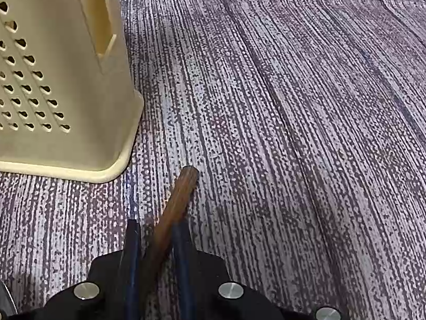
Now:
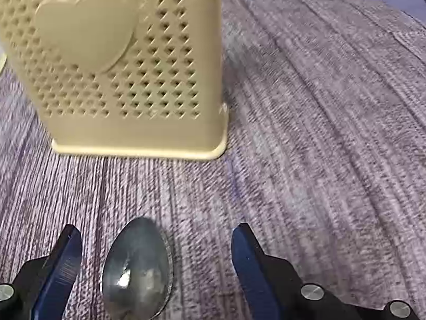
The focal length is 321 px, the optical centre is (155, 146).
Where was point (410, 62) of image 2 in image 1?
[404, 39]
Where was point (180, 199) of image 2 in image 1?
[56, 239]
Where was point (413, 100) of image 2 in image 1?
[408, 93]
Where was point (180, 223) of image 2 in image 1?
[52, 274]
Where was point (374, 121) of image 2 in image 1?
[352, 125]
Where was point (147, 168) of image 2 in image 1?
[27, 190]
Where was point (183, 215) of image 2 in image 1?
[56, 264]
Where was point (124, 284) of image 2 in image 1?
out of view
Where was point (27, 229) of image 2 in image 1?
out of view
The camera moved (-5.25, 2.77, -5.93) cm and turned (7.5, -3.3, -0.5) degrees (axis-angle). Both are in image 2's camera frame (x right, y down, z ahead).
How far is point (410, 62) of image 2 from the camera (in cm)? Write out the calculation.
Same point in image 1: (404, 39)
Lens distortion: too large to triangulate
Depth by eye ≈ 24.8 cm
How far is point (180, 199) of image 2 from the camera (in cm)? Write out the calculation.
Same point in image 1: (56, 239)
Lens distortion: too large to triangulate
Depth by eye ≈ 19.1 cm
